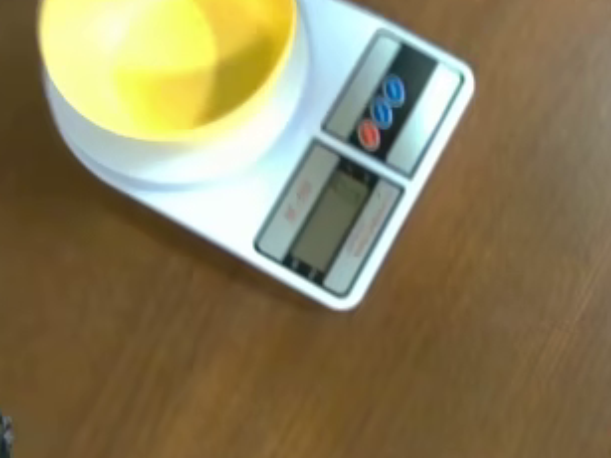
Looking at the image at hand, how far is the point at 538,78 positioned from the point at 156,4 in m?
0.217

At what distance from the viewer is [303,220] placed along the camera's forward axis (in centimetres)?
33.9

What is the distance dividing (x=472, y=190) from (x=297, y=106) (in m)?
0.106

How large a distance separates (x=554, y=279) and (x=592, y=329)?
0.105ft

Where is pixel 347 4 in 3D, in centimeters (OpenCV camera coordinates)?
(2.4, -12.5, 36.2)

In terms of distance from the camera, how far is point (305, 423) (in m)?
0.335

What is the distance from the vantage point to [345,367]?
340 millimetres

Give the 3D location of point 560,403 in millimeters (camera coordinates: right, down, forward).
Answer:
(131, 89, 327)

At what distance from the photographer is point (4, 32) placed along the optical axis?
1.320 ft

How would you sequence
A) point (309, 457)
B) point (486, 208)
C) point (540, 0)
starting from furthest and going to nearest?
1. point (540, 0)
2. point (486, 208)
3. point (309, 457)

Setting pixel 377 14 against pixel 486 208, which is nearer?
pixel 486 208

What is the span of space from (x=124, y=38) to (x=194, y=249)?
4.67 inches

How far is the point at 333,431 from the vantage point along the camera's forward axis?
1.091ft

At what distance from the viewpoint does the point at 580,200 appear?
350 mm

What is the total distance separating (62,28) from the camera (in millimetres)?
312

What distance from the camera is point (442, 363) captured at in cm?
33.6

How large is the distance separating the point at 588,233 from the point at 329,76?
16.4 cm

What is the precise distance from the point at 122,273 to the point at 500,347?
0.684ft

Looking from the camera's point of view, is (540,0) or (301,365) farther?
(540,0)

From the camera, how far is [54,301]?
1.183 ft

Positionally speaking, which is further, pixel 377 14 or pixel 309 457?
pixel 377 14

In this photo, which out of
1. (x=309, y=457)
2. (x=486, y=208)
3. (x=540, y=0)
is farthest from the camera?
(x=540, y=0)

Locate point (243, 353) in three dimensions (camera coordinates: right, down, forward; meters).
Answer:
(-0.033, 0.066, 0.345)
